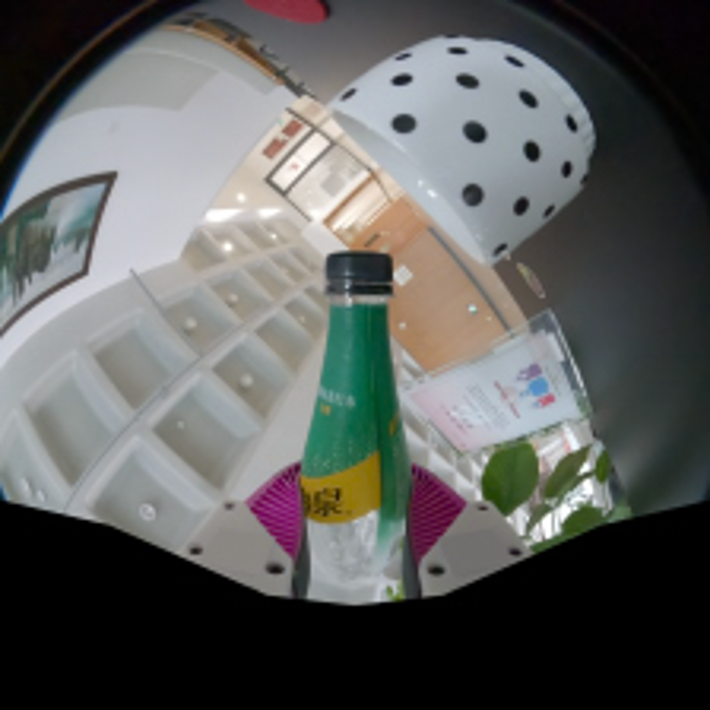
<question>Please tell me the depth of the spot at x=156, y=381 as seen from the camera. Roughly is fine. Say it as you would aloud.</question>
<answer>Eight feet.</answer>
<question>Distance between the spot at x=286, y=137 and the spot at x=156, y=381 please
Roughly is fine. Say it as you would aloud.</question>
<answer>Twenty-six feet.</answer>
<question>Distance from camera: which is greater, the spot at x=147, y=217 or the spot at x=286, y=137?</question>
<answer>The spot at x=286, y=137.</answer>
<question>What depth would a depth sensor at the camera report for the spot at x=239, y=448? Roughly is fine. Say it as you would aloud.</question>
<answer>Nine feet.</answer>
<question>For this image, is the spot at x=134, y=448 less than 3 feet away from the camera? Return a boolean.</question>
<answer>False</answer>
